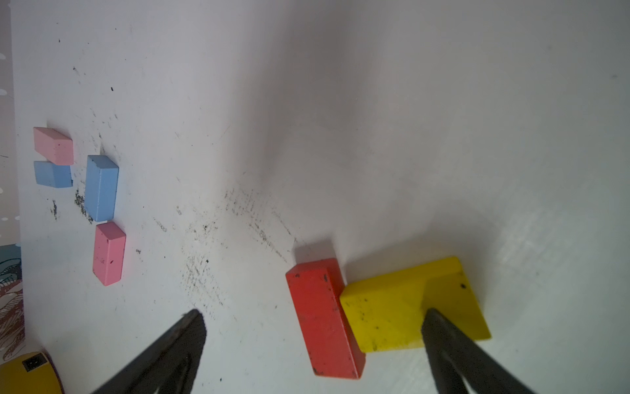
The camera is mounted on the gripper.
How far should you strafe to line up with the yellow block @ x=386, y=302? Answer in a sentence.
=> That's 3.5 centimeters right.
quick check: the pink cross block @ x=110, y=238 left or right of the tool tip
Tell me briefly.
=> My answer: left.
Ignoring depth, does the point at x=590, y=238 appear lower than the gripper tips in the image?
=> No.
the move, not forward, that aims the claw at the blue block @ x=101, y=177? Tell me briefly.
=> Just 21.1 centimeters left and 0.5 centimeters up.
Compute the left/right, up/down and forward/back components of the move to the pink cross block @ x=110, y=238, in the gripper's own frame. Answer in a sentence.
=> It's 21.1 centimeters left, 5.2 centimeters down and 12.1 centimeters forward in the gripper's frame.
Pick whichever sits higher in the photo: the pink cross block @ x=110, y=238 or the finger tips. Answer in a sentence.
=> The pink cross block @ x=110, y=238 is higher in the photo.
